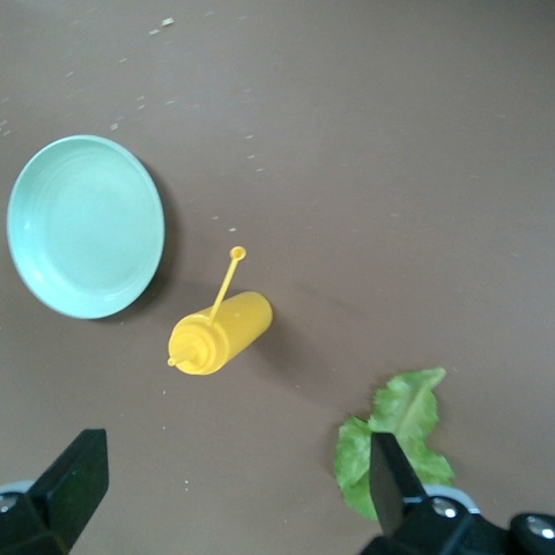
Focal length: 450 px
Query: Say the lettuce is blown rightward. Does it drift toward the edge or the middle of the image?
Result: the edge
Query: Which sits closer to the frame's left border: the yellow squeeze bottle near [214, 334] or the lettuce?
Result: the yellow squeeze bottle
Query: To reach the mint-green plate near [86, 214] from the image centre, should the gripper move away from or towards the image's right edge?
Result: away from
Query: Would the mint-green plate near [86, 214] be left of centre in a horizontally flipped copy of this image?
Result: no
